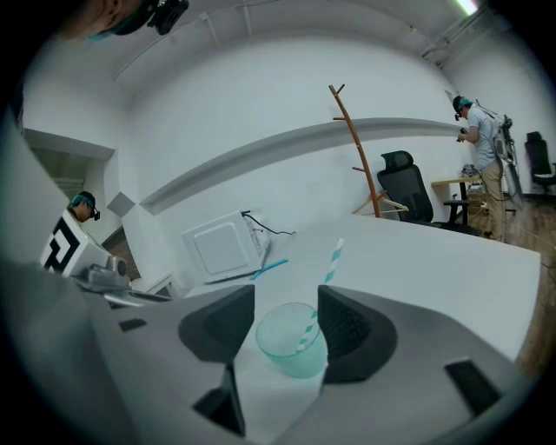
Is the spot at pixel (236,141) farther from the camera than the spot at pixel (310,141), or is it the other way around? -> the spot at pixel (310,141)
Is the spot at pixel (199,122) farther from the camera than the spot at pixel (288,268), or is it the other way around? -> the spot at pixel (199,122)
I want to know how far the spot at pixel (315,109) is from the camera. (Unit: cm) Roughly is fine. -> 83 centimetres
